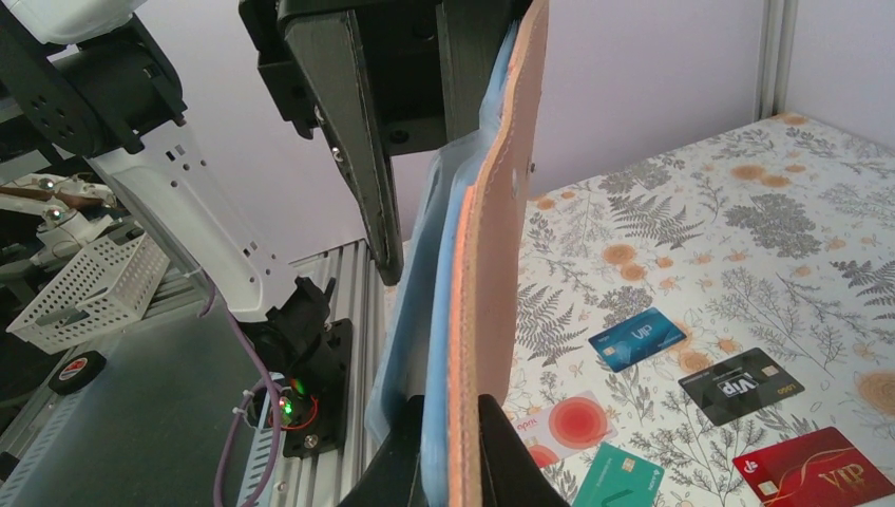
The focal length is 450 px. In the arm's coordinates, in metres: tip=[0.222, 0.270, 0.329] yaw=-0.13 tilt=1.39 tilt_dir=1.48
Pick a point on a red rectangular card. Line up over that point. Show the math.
Red rectangular card: at (810, 470)
Spot straight below the gripper: below the image
Offset right in the image ≈ 0.188 m
Offset up in the image ≈ 0.128 m
Image right, in the arm's axes = (cos(yaw), sin(yaw)) = (cos(-0.13), sin(-0.13)) = (0.992, -0.130)
Image up, in the arm's axes = (-sin(yaw), cos(yaw)) = (0.130, 0.992)
Move = offset right × image right + offset up × image up = 0.188 × (0.992, -0.130) + 0.128 × (0.130, 0.992) = (0.203, 0.103) m
Target = tip + move = (0.222, 0.270) + (0.203, 0.103) = (0.425, 0.373) m
Length of the move = √(0.203² + 0.103²) = 0.228 m
Already lined up (within 0.02 m)? 0.228 ≥ 0.02, so no
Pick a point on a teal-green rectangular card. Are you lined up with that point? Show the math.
Teal-green rectangular card: at (623, 480)
Spot straight below the gripper: below the image
Offset right in the image ≈ 0.053 m
Offset up in the image ≈ 0.141 m
Image right, in the arm's axes = (cos(yaw), sin(yaw)) = (cos(-0.13), sin(-0.13)) = (0.992, -0.130)
Image up, in the arm's axes = (-sin(yaw), cos(yaw)) = (0.130, 0.992)
Move = offset right × image right + offset up × image up = 0.053 × (0.992, -0.130) + 0.141 × (0.130, 0.992) = (0.071, 0.133) m
Target = tip + move = (0.222, 0.270) + (0.071, 0.133) = (0.293, 0.403) m
Length of the move = √(0.071² + 0.133²) = 0.151 m
Lined up (within 0.02 m)? 0.151 ≥ 0.02, so no
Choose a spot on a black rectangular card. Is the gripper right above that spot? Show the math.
Black rectangular card: at (744, 385)
Spot straight below the gripper: below the image
Offset right in the image ≈ 0.180 m
Offset up in the image ≈ 0.209 m
Image right, in the arm's axes = (cos(yaw), sin(yaw)) = (cos(-0.13), sin(-0.13)) = (0.992, -0.130)
Image up, in the arm's axes = (-sin(yaw), cos(yaw)) = (0.130, 0.992)
Move = offset right × image right + offset up × image up = 0.180 × (0.992, -0.130) + 0.209 × (0.130, 0.992) = (0.206, 0.184) m
Target = tip + move = (0.222, 0.270) + (0.206, 0.184) = (0.428, 0.454) m
Length of the move = √(0.206² + 0.184²) = 0.276 m
Lined up (within 0.02 m)? 0.276 ≥ 0.02, so no
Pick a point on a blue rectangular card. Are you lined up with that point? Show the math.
Blue rectangular card: at (644, 335)
Spot straight below the gripper: below the image
Offset right in the image ≈ 0.117 m
Offset up in the image ≈ 0.288 m
Image right, in the arm's axes = (cos(yaw), sin(yaw)) = (cos(-0.13), sin(-0.13)) = (0.992, -0.130)
Image up, in the arm's axes = (-sin(yaw), cos(yaw)) = (0.130, 0.992)
Move = offset right × image right + offset up × image up = 0.117 × (0.992, -0.130) + 0.288 × (0.130, 0.992) = (0.154, 0.270) m
Target = tip + move = (0.222, 0.270) + (0.154, 0.270) = (0.376, 0.540) m
Length of the move = √(0.154² + 0.270²) = 0.311 m
Lined up (within 0.02 m)? 0.311 ≥ 0.02, so no
